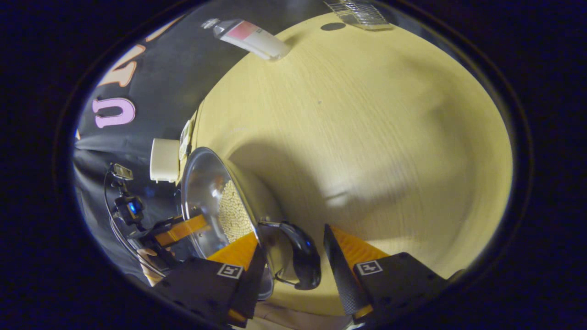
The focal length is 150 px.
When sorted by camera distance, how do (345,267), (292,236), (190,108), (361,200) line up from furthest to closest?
(190,108) → (361,200) → (292,236) → (345,267)

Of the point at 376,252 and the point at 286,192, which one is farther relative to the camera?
the point at 286,192

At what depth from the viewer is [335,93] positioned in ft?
0.495

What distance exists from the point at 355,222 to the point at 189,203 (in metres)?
0.316

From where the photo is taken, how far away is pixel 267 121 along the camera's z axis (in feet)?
0.698

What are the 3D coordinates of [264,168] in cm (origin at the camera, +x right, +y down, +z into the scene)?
(-4.3, 0.0, 21.1)

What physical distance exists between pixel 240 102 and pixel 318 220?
11.19 inches

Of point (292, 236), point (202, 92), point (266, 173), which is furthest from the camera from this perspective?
point (202, 92)

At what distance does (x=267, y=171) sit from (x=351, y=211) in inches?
5.04

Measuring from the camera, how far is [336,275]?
0.079 metres

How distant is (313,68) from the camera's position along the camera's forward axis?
0.551 ft

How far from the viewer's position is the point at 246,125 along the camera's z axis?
0.796ft

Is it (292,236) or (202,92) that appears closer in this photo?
(292,236)

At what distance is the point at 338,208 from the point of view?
0.146 meters

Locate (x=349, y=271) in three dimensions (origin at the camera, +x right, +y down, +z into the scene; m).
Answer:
(0.033, 0.069, 0.062)

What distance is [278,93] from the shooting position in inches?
8.01

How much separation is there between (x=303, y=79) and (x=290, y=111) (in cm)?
6.2

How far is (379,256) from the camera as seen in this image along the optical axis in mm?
69

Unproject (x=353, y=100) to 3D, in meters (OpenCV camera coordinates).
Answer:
(0.067, -0.086, 0.138)

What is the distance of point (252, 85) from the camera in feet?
0.811

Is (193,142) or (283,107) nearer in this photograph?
(283,107)

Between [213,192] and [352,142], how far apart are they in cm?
26.1

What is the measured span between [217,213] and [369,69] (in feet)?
1.244
